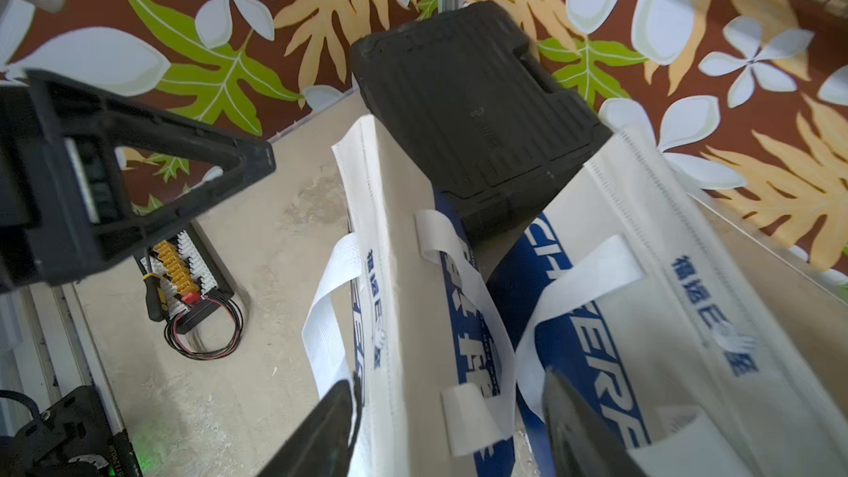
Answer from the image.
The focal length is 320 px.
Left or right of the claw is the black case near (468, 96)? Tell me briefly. My answer: right.
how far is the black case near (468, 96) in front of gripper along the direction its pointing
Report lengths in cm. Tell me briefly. Estimated 41 centimeters.
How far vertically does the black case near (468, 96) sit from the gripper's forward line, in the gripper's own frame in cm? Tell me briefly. Target offset 3 centimeters up.
